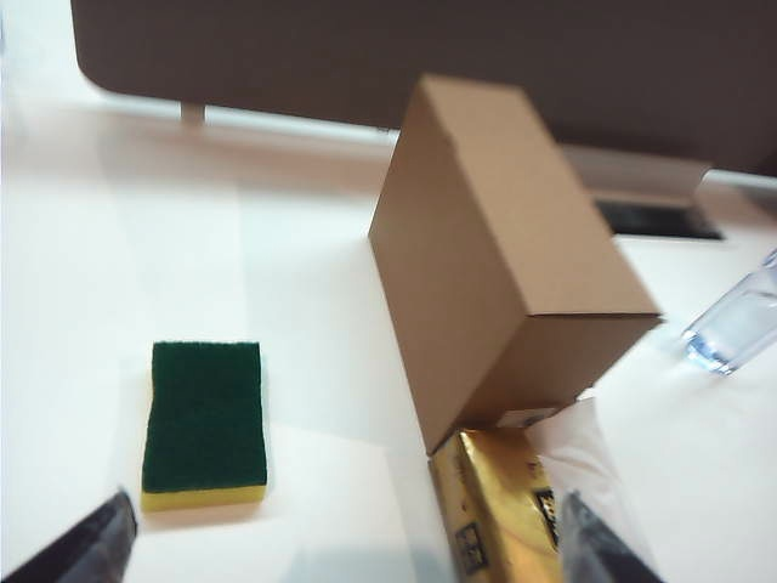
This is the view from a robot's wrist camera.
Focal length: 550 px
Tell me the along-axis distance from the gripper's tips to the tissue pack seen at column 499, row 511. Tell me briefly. Looks like 16.3 cm.
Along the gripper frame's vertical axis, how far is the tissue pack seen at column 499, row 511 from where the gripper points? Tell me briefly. Go 19.7 cm down.
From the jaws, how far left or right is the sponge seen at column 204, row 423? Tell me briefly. Just about 11.4 cm left.
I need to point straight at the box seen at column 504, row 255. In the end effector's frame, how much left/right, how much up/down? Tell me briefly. Go 6.7 cm right and 5.4 cm down.
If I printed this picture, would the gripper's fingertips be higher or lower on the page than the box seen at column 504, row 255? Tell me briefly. In the picture, the gripper's fingertips appear lower than the box seen at column 504, row 255.
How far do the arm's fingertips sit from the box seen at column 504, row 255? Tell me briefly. Something like 23.7 cm.
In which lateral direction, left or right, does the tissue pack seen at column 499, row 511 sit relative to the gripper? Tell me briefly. Pretty sure it's right.
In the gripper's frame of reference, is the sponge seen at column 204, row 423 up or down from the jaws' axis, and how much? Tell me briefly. It's 15.9 cm down.
